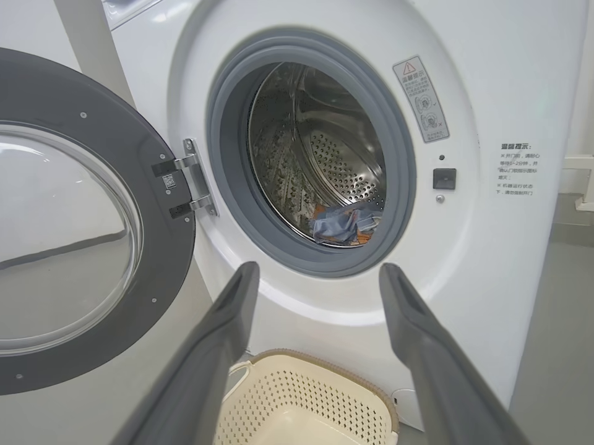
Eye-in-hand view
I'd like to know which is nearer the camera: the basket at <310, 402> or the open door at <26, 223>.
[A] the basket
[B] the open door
[B]
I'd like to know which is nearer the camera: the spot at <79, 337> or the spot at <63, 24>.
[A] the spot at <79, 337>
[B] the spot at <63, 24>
[A]
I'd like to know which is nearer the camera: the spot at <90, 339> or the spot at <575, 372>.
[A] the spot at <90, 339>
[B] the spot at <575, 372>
[A]
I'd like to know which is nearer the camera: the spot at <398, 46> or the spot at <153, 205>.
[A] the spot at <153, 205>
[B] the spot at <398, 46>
[B]
